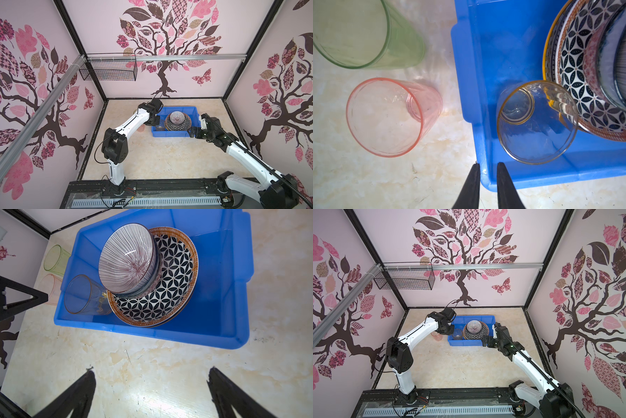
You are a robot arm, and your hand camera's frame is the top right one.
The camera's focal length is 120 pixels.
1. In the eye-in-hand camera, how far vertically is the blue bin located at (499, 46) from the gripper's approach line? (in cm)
Should be 7.6 cm up.
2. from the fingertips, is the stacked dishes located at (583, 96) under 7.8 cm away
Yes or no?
no
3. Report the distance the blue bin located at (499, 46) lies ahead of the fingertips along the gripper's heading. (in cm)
That'd be 15.7 cm.
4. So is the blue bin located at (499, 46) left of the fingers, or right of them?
I'd say right.
